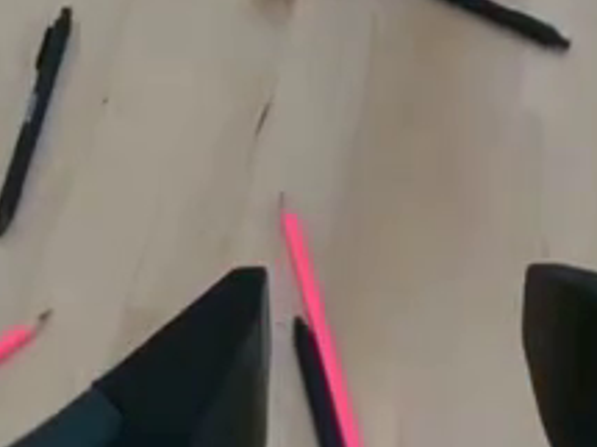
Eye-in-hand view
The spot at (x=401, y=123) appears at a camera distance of 513 mm.
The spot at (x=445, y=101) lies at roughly 522 mm from the camera.
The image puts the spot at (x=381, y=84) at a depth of 524 mm.
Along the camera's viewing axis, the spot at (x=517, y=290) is 473 mm out.
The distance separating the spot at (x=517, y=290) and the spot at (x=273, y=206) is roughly 136 mm.
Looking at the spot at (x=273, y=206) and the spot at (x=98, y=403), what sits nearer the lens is the spot at (x=98, y=403).
